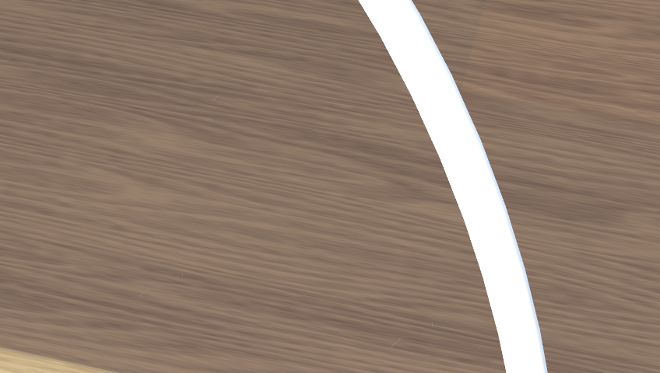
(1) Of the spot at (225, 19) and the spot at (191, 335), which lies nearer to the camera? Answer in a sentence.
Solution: Of the spot at (225, 19) and the spot at (191, 335), the one in front from the camera's view is the spot at (191, 335).
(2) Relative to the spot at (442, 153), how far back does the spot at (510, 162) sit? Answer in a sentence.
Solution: From the viewpoint, the spot at (510, 162) is farther than the spot at (442, 153) by approximately 1.40m.
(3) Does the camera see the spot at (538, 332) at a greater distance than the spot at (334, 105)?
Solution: No
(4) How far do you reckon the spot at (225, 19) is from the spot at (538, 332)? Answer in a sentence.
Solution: The estimated distance from the spot at (538, 332) to the spot at (225, 19) is 1.60m.
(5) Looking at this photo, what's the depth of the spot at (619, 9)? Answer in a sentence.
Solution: Along the camera's viewing axis, the spot at (619, 9) is 1.80m out.
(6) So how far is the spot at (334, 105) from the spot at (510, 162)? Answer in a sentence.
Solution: The real-world distance between the spot at (334, 105) and the spot at (510, 162) is approximately 0.29m.
